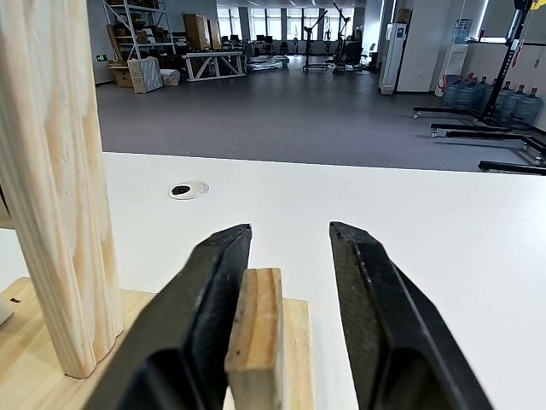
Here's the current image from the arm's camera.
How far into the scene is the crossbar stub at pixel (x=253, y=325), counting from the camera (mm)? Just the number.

68

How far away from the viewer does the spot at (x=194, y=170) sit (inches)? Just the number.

19.1

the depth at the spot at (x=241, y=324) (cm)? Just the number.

6.9

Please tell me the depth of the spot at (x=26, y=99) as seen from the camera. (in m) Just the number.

0.086

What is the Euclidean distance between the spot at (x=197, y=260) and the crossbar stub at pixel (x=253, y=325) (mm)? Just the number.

23

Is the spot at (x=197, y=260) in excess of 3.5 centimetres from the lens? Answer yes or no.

yes

